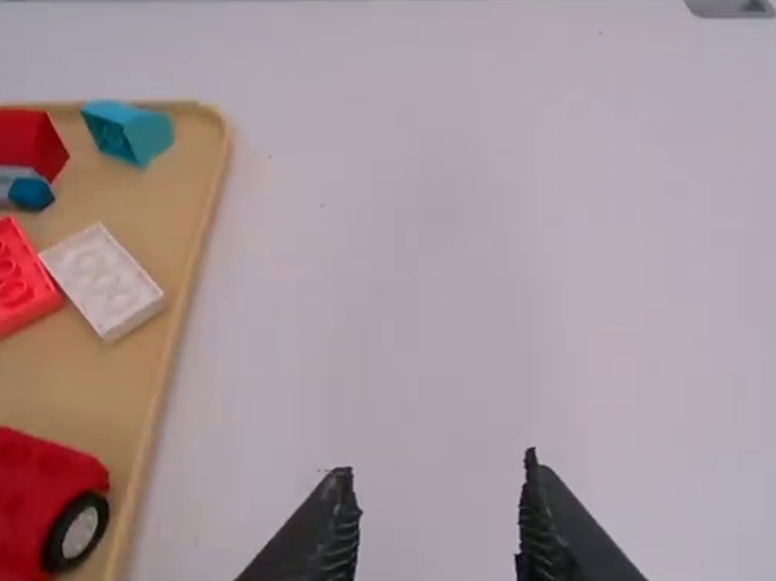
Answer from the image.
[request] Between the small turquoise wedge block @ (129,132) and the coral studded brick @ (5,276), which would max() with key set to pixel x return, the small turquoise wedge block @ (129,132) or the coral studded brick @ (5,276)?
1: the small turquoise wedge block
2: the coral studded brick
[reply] 1
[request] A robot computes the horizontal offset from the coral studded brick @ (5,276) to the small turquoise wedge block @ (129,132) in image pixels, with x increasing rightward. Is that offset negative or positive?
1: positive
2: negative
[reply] 1
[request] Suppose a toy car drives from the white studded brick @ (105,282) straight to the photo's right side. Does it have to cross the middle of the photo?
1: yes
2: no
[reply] 1
